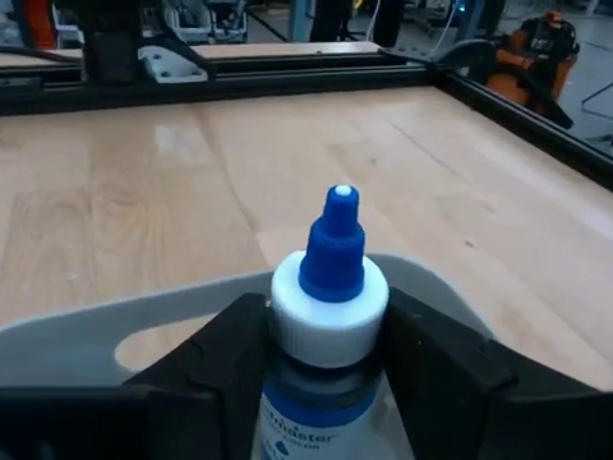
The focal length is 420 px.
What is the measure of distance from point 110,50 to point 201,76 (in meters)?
0.083

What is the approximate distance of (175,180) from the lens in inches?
11.65

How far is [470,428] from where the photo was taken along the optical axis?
6.6 centimetres

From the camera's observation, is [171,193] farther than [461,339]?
Yes

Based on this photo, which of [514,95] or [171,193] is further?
[514,95]

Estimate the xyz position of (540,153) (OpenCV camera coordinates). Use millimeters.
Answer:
(218, -71, 399)

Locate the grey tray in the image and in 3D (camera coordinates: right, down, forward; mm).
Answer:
[64,325], at (-64, 25, 105)

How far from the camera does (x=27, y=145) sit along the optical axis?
0.311 meters

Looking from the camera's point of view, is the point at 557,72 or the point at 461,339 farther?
the point at 557,72

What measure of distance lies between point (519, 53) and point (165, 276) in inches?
108.48

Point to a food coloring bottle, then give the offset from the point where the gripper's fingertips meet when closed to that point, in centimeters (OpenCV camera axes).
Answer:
(328, 276), offset (0.1, -0.9, -1.9)

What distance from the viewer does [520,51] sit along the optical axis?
95.62 inches

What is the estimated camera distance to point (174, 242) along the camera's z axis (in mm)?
246

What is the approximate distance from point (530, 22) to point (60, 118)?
2.800 meters

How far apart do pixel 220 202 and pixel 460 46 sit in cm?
38.0

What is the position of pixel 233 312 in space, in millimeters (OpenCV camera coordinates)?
(-16, 17, 87)

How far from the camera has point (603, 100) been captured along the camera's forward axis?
3.192 m

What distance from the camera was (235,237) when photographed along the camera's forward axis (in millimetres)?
256

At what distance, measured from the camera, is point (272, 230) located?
10.43 inches
